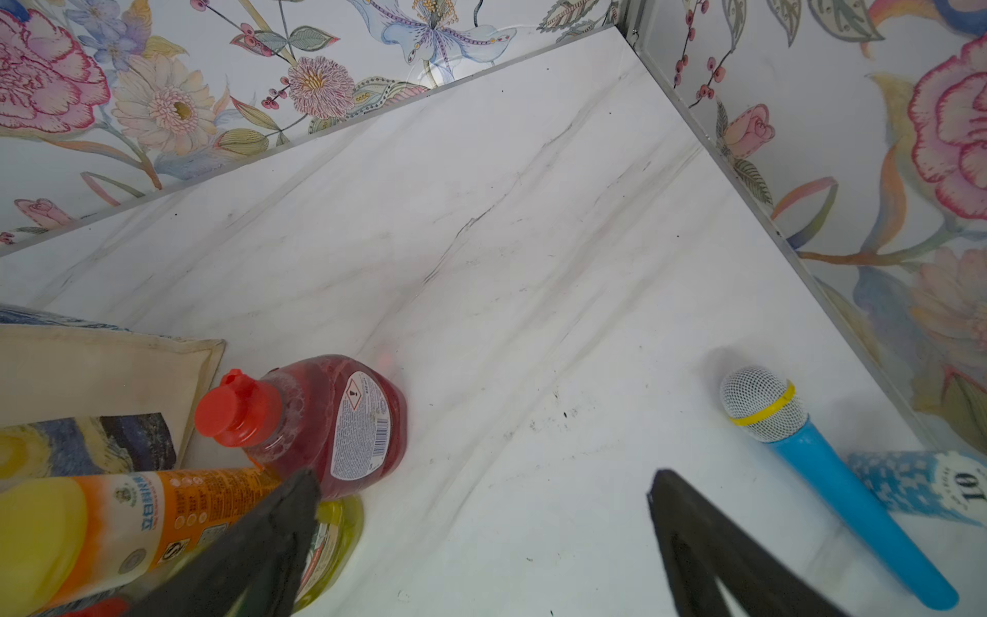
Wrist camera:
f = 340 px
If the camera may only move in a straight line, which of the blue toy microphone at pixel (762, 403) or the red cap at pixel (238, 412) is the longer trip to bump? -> The blue toy microphone
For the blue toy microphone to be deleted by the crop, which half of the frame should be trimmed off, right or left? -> Right
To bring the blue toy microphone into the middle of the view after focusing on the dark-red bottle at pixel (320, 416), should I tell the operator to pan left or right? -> Right
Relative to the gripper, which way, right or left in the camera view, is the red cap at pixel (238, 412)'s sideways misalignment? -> Left
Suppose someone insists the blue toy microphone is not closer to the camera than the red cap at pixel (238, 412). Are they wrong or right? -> Right
